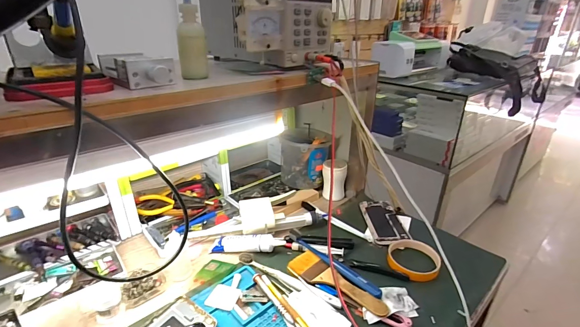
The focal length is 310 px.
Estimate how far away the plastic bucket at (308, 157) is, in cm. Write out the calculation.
Edges: (309, 124), (308, 189)
Physical span across the line of sight: about 15.6 cm
Apparent span = sqrt((309 - 308)^2 + (189 - 124)^2) = 65 px
Distance from the camera = focal length * physical span / apparent span = 310 * 15.6 / 65 = 74.4 cm
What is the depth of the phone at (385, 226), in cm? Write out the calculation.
Edges: (363, 217), (410, 217)
Physical span across the line of sight: about 9.6 cm
Apparent span = 410 - 363 = 47 px
Distance from the camera = focal length * physical span / apparent span = 310 * 9.6 / 47 = 63.3 cm
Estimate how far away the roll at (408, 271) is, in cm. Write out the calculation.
Edges: (386, 260), (441, 260)
Physical span across the line of sight: about 9.1 cm
Apparent span = 441 - 386 = 55 px
Distance from the camera = focal length * physical span / apparent span = 310 * 9.1 / 55 = 51.3 cm
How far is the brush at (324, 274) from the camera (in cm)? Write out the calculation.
Edges: (293, 258), (390, 313)
Physical span across the line of sight: about 16.8 cm
Apparent span = sqrt((390 - 293)^2 + (313 - 258)^2) = 112 px
Distance from the camera = focal length * physical span / apparent span = 310 * 16.8 / 112 = 46.5 cm
